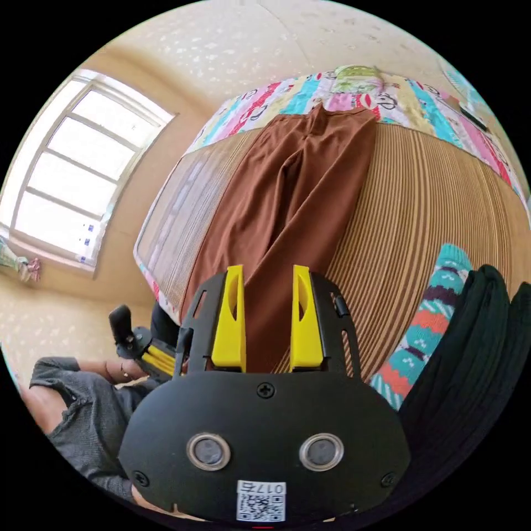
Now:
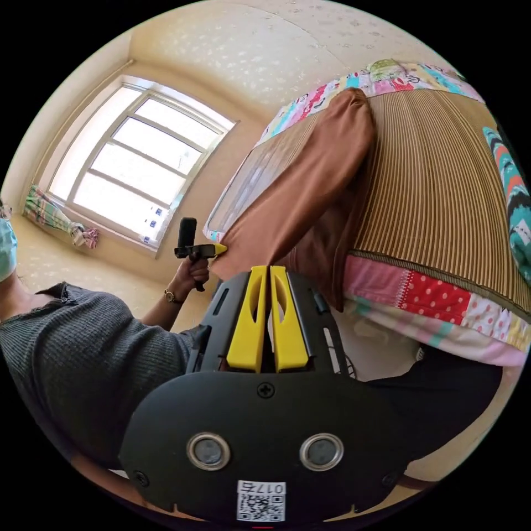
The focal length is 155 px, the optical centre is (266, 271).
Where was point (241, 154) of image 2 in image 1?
[176, 155]
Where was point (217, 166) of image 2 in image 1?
[149, 170]
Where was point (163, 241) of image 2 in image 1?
[99, 260]
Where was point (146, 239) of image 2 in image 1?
[82, 259]
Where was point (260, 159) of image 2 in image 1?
[187, 176]
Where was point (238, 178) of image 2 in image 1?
[167, 193]
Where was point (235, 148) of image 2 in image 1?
[170, 148]
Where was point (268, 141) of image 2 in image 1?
[199, 151]
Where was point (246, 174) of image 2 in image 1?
[174, 192]
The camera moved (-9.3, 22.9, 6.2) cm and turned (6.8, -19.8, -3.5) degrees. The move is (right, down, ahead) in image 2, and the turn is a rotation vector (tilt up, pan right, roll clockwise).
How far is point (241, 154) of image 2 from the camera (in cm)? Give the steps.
In image 1: (176, 155)
Lens distortion: too large to triangulate
Estimated depth ≈ 131.1 cm
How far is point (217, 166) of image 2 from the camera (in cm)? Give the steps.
In image 1: (149, 170)
Lens distortion: too large to triangulate
Estimated depth ≈ 127.0 cm
